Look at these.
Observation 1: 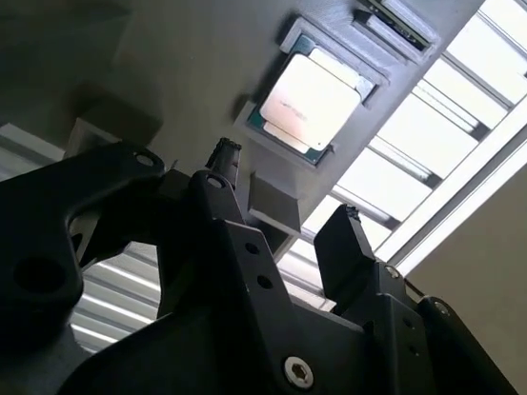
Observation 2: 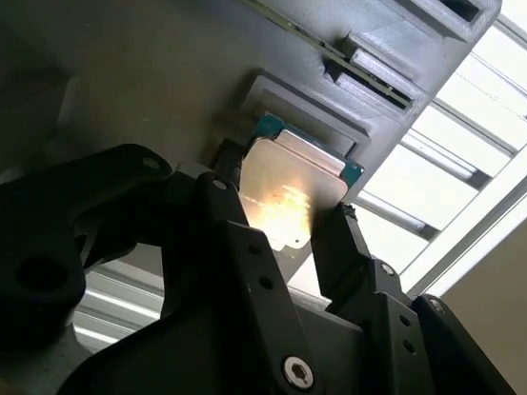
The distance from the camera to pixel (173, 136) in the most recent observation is 18 cm.
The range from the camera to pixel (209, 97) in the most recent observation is 17 cm.
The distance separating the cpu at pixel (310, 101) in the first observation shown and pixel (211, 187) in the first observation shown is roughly 11 cm.
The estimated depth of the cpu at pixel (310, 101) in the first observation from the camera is 19 cm.
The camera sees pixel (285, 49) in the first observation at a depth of 19 cm.
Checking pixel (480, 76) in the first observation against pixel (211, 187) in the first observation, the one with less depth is pixel (211, 187) in the first observation.
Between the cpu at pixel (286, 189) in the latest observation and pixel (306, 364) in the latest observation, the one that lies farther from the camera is the cpu at pixel (286, 189) in the latest observation.
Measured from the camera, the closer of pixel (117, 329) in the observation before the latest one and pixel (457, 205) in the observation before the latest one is pixel (457, 205) in the observation before the latest one.
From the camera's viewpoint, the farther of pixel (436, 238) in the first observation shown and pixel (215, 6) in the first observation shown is pixel (436, 238) in the first observation shown.
